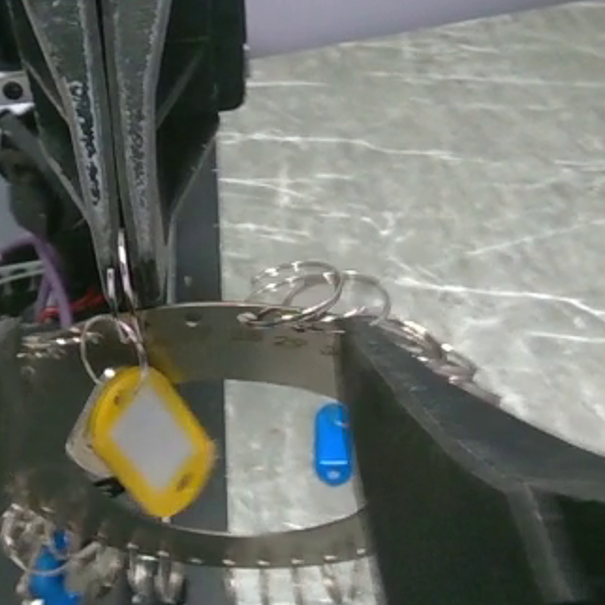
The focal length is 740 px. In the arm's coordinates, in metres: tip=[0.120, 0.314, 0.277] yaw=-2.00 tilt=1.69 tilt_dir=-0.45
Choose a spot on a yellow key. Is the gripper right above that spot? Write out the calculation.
Yellow key: pixel (143, 429)
Going straight down, the gripper lands at: (190, 365)
Error right in the image ≈ -0.012 m
Error up in the image ≈ -0.009 m
Image right, in the arm's axes = (cos(yaw), sin(yaw)) = (cos(-2.00), sin(-2.00)) = (-0.416, -0.909)
Image up, in the arm's axes = (-sin(yaw), cos(yaw)) = (0.909, -0.416)
Move = error right × image right + error up × image up = -0.012 × (-0.416, -0.909) + (-0.009) × (0.909, -0.416) = (-0.003, 0.015) m
Target = tip + move = (0.120, 0.314) + (-0.003, 0.015) = (0.117, 0.329) m
Distance to move = √((-0.003)² + 0.015²) = 0.015 m
Lined up (within 0.02 m)? 0.015 < 0.02, so yes
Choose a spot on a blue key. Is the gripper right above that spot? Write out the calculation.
Blue key: pixel (335, 472)
Going straight down, the gripper lands at: (190, 365)
Error right in the image ≈ 0.023 m
Error up in the image ≈ 0.114 m (as if seen from straight overhead; perspective puts the point's pixel below the landing spot)
Image right, in the arm's axes = (cos(yaw), sin(yaw)) = (cos(-2.00), sin(-2.00)) = (-0.416, -0.909)
Image up, in the arm's axes = (-sin(yaw), cos(yaw)) = (0.909, -0.416)
Move = error right × image right + error up × image up = 0.023 × (-0.416, -0.909) + 0.114 × (0.909, -0.416) = (0.094, -0.068) m
Target = tip + move = (0.120, 0.314) + (0.094, -0.068) = (0.214, 0.246) m
Distance to move = √(0.094² + (-0.068)²) = 0.116 m
Lined up (within 0.02 m)? 0.116 ≥ 0.02, so no
